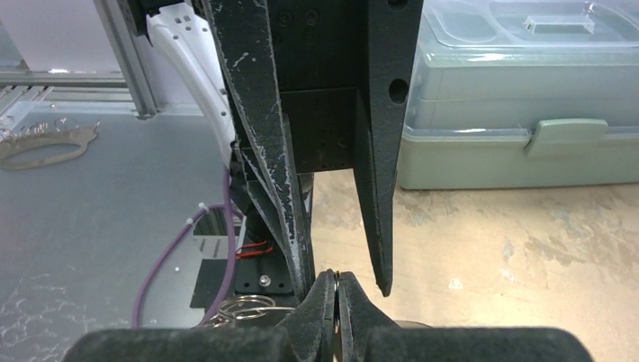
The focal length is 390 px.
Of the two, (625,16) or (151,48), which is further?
(151,48)

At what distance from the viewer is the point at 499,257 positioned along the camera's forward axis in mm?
487

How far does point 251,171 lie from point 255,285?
28.8 cm

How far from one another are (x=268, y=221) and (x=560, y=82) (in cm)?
43.1

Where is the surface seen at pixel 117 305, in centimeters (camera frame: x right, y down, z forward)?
(-22.8, 14.1, 44.7)

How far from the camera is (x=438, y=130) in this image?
0.492m

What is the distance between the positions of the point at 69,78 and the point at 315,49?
880 mm

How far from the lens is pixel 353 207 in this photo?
556 mm

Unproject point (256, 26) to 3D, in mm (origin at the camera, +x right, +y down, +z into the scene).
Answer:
(-22, -54, 140)

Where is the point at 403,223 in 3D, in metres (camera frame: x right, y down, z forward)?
(0.116, 0.059, 0.530)

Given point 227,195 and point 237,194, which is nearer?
point 237,194

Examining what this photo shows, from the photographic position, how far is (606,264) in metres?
0.473

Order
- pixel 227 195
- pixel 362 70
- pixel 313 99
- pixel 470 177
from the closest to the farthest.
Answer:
pixel 362 70
pixel 313 99
pixel 227 195
pixel 470 177

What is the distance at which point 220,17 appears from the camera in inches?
5.43

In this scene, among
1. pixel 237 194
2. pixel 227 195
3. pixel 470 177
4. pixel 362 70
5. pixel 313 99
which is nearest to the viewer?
pixel 362 70

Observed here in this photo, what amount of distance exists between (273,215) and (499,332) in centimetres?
15.6

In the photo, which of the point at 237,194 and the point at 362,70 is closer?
the point at 362,70

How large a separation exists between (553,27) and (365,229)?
478 millimetres

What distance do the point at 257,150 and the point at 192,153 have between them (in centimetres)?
52.2

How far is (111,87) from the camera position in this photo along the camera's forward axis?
84.3cm

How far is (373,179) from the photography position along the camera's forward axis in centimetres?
15.4

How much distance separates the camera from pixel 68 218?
1.787ft

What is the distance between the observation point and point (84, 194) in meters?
0.577
